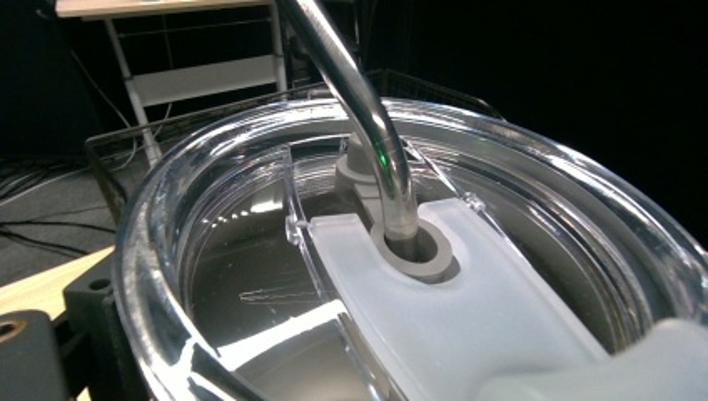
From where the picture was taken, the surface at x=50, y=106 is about one hundred forty-nine centimetres away.
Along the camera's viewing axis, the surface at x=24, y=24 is one hundred thirty-two centimetres out.
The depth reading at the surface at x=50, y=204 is one hundred fifty-two centimetres.
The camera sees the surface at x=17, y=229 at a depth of one hundred thirty-nine centimetres.
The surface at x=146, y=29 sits one hundred sixty-three centimetres from the camera.
